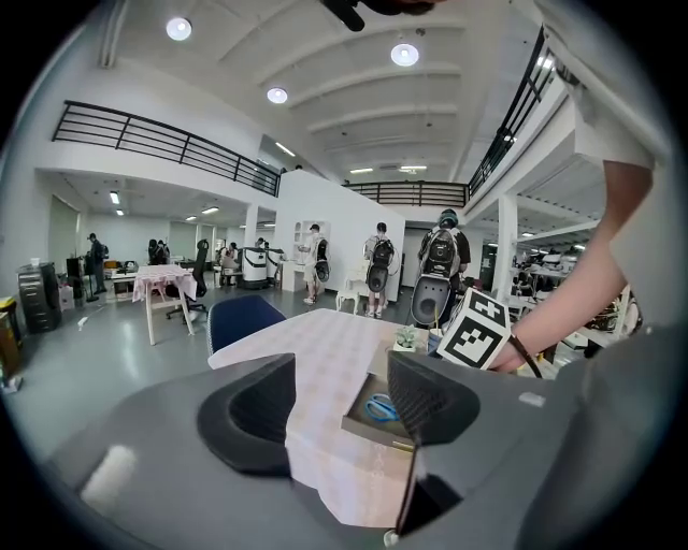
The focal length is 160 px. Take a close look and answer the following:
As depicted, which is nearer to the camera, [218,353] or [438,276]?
[218,353]

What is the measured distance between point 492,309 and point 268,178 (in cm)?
614.8

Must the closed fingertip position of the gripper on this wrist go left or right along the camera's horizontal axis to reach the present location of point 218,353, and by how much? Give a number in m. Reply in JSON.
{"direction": "left", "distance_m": 0.379}

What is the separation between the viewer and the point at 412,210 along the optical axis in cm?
441.3

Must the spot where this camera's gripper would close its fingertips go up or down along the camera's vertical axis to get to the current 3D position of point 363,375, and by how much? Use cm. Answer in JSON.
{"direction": "down", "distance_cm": 22.1}

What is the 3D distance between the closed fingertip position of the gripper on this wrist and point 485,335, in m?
0.16

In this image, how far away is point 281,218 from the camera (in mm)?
4522

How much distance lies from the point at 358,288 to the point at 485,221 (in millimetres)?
4104

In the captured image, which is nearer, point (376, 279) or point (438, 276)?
point (438, 276)

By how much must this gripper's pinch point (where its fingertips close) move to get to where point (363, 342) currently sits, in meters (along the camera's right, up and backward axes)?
(0.071, -0.202, -0.473)

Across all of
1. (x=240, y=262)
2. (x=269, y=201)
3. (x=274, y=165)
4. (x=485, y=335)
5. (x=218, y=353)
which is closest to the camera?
(x=485, y=335)

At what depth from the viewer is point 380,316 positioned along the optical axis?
2751mm

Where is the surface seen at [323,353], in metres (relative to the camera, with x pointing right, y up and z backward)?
(-0.063, -0.254, -0.486)

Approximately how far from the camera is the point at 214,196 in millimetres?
3078

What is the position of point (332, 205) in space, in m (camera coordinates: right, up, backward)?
(-0.255, 1.729, -3.864)

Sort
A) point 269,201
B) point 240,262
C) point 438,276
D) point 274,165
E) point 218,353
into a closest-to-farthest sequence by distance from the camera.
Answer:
point 218,353 < point 438,276 < point 240,262 < point 269,201 < point 274,165

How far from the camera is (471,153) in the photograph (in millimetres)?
4031

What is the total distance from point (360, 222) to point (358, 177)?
545.7 centimetres

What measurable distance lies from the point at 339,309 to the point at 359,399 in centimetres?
259.3

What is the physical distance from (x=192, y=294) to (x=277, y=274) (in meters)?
2.73

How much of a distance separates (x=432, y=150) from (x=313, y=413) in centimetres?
801.8

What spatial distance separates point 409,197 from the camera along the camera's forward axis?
4587 mm

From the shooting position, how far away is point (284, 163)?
597.4 cm

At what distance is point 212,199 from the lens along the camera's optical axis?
3287 millimetres

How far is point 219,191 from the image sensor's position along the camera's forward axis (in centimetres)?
301.4

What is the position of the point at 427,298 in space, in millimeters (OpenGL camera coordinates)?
(761, -212, -1359)

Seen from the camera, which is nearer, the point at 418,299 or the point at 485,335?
the point at 485,335
